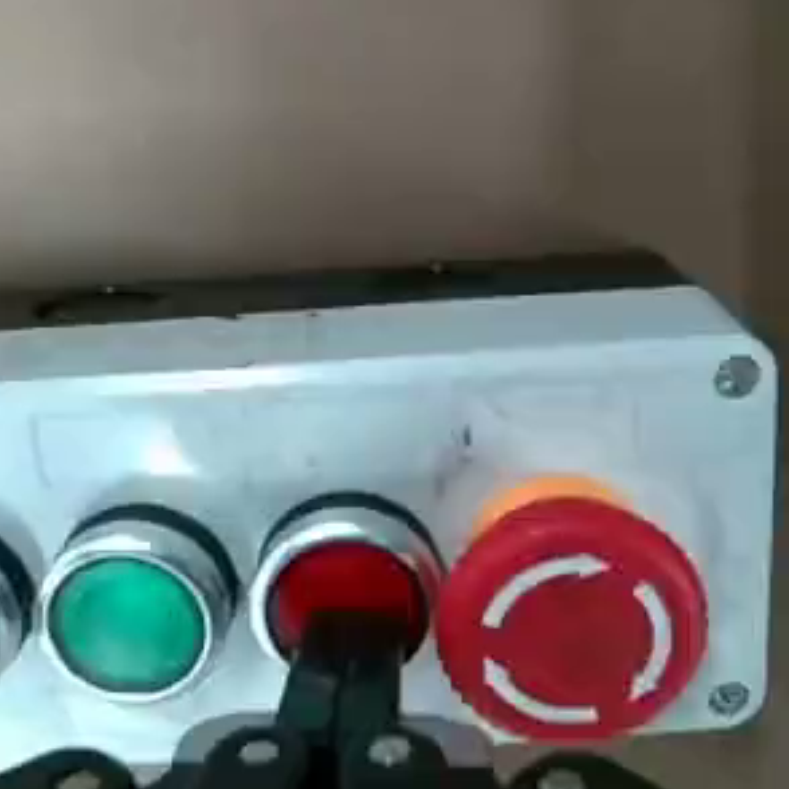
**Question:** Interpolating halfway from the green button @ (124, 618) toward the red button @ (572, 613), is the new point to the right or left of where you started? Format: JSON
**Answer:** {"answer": "right"}

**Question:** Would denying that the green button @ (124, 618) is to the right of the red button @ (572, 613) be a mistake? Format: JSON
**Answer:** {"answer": "no"}

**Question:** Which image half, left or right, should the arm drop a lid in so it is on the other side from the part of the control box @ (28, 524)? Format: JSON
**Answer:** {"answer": "right"}

